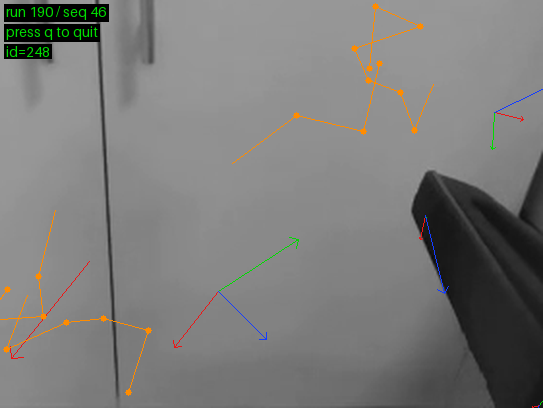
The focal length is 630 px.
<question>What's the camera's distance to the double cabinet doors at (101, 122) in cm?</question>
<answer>~54.0 centimetres</answer>
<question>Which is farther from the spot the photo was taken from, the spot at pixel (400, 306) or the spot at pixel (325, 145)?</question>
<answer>the spot at pixel (400, 306)</answer>
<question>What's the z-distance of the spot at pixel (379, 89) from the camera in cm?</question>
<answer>~57.5 centimetres</answer>
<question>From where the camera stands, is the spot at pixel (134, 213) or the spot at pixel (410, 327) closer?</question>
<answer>the spot at pixel (134, 213)</answer>
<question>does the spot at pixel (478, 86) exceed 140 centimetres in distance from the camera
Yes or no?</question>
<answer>no</answer>
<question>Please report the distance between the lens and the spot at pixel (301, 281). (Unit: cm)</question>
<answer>~67.7 centimetres</answer>
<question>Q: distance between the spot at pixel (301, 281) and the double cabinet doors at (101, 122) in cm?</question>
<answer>~27.2 centimetres</answer>
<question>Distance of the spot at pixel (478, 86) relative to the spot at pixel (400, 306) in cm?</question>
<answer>~25.1 centimetres</answer>
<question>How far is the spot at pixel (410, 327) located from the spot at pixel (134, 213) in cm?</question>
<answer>~34.2 centimetres</answer>
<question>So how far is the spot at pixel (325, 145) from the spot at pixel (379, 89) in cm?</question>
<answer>~6.6 centimetres</answer>
